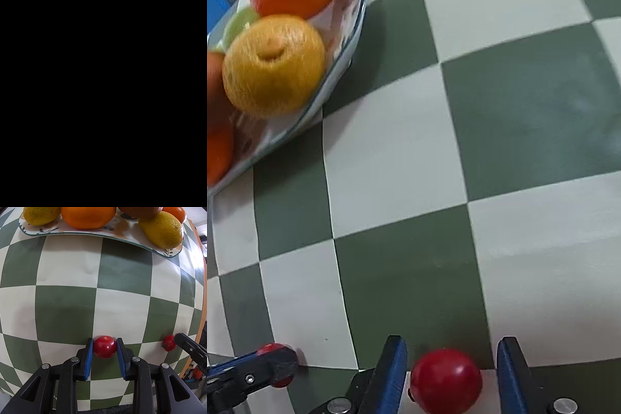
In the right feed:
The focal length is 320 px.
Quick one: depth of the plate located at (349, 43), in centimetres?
~14.7 centimetres
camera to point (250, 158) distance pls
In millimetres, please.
~177 millimetres
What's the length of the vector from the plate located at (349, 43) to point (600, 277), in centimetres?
~15.9 centimetres
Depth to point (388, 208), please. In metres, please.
~0.156 metres
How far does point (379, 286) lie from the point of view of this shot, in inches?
~6.1 inches
